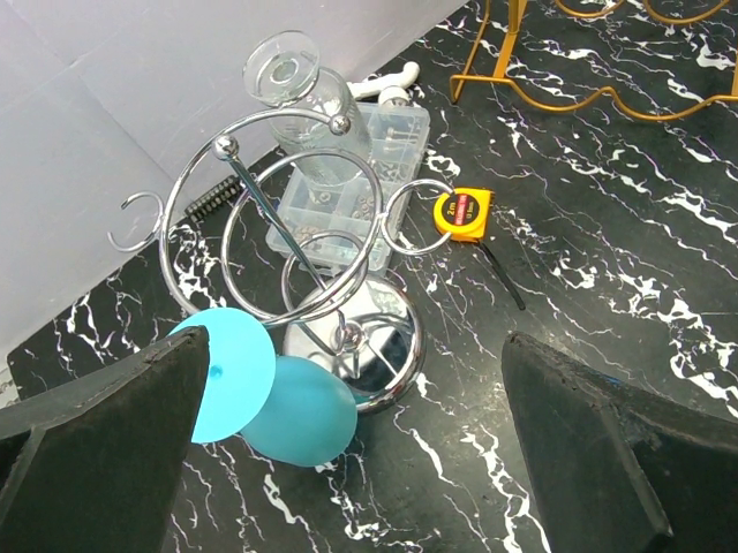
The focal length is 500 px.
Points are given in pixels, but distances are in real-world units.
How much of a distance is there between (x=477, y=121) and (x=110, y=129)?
16.00 inches

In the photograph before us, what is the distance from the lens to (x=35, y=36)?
1.352 feet

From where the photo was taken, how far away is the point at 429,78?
637 mm

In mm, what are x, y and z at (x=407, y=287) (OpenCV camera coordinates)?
(41, 12, 531)

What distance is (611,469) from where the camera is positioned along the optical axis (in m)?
0.086

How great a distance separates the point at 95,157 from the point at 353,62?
0.331m

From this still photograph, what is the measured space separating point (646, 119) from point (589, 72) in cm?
9.2

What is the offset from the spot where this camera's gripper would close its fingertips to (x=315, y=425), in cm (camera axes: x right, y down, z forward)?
(-3.3, 8.6, 20.2)

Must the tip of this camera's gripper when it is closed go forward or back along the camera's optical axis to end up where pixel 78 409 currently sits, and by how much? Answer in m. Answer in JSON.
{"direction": "back", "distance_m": 0.065}

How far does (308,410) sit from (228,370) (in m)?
0.089

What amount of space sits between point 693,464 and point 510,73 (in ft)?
2.061

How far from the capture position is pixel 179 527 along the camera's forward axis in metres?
0.482

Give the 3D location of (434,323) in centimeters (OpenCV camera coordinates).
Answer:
(6.6, 4.8, 50.8)

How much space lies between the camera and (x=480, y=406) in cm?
46.6

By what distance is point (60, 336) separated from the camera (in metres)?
0.606

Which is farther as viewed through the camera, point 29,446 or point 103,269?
point 103,269

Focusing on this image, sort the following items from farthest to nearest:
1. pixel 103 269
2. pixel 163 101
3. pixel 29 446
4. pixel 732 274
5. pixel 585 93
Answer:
pixel 103 269
pixel 585 93
pixel 163 101
pixel 732 274
pixel 29 446

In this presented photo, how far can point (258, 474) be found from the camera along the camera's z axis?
1.595 ft

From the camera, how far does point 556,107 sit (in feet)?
1.893

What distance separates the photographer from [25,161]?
47.6 cm

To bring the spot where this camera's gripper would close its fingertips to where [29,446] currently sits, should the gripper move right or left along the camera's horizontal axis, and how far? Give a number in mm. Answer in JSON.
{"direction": "left", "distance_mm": 44}

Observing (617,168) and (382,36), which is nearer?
(617,168)

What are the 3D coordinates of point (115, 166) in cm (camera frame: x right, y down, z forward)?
(-27.5, -11.9, 53.4)

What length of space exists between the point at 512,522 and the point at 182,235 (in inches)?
19.22

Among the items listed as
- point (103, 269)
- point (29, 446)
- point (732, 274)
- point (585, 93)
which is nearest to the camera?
point (29, 446)

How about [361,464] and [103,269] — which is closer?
[361,464]

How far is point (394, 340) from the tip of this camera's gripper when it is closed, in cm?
35.1
